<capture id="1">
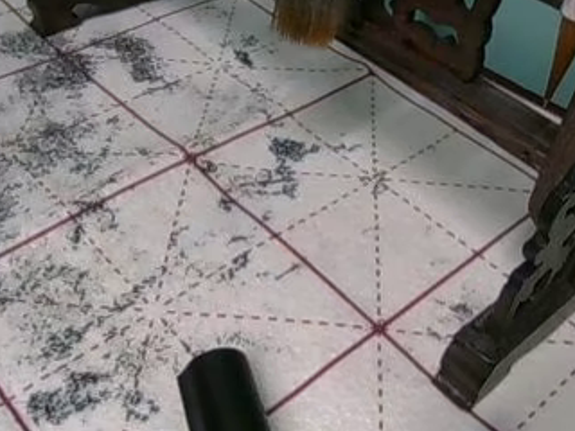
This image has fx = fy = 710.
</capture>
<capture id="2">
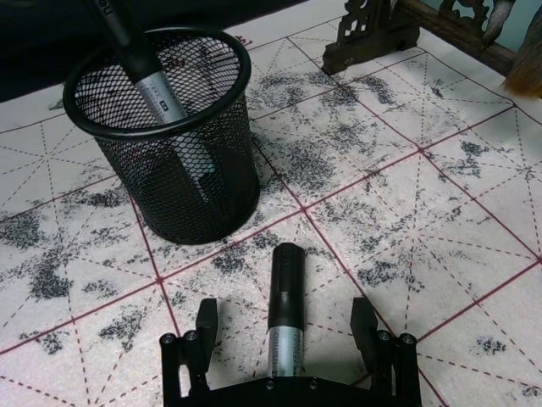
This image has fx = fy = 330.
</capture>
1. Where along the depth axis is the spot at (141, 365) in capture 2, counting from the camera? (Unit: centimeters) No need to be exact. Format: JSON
{"estimate_cm": 18}
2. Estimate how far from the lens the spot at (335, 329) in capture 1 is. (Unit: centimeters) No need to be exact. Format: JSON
{"estimate_cm": 22}
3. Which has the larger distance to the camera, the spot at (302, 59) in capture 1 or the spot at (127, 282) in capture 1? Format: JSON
{"estimate": "spot at (302, 59) in capture 1"}
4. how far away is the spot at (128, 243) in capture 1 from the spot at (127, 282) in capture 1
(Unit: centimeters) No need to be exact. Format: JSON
{"estimate_cm": 2}
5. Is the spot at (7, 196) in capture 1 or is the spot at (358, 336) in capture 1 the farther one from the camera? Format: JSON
{"estimate": "spot at (7, 196) in capture 1"}
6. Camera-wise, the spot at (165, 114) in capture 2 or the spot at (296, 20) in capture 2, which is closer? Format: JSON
{"estimate": "spot at (165, 114) in capture 2"}
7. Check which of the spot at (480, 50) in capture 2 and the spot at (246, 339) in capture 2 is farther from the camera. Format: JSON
{"estimate": "spot at (480, 50) in capture 2"}
